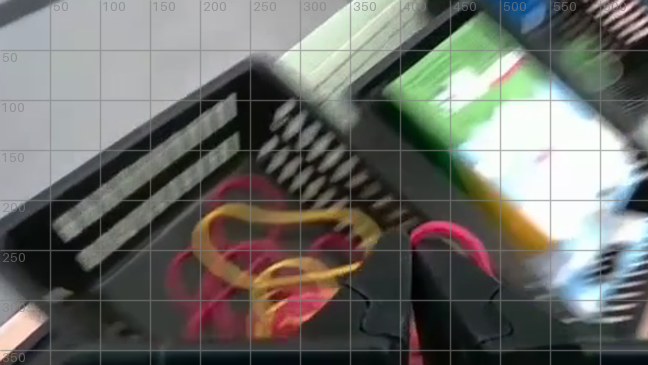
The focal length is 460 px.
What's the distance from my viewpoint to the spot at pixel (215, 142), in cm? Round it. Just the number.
19
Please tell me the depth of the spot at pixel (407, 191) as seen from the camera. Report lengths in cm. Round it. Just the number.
18
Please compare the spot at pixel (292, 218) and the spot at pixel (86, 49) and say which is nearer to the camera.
spot at pixel (292, 218)
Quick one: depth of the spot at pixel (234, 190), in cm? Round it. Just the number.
21
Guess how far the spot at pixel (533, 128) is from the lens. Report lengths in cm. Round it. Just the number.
20
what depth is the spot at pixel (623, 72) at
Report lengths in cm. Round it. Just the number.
29
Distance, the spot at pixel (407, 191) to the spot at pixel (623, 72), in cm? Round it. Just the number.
22
